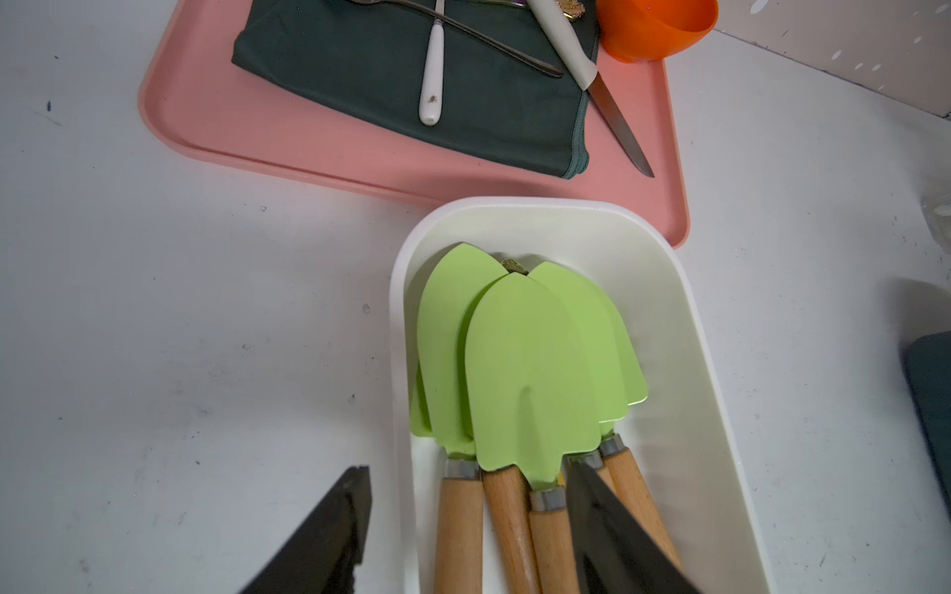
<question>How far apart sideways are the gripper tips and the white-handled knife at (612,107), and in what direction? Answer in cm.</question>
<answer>12.7 cm to the right</answer>
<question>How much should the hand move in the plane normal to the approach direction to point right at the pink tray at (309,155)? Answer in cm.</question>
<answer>10.2 cm to the left, then 6.4 cm up</answer>
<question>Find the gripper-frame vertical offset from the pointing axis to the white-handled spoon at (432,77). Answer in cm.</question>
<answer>10.7 cm up</answer>
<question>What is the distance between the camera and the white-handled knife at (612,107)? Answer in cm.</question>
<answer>29.6 cm</answer>
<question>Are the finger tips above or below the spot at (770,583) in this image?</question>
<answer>above</answer>
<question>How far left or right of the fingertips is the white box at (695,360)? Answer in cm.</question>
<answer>11.9 cm to the right</answer>
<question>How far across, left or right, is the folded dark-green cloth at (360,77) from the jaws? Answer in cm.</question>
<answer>7.6 cm to the left</answer>
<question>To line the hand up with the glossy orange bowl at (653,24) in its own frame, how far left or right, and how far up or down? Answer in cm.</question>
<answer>14.7 cm to the right, then 14.5 cm up</answer>
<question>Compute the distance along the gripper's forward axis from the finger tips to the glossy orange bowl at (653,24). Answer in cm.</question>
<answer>26.4 cm</answer>
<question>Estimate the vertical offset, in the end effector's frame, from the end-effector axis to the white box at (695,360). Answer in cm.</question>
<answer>2.2 cm down</answer>
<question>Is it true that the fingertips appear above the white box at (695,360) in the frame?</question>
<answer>no</answer>
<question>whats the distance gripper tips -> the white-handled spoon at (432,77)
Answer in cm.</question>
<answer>24.3 cm</answer>
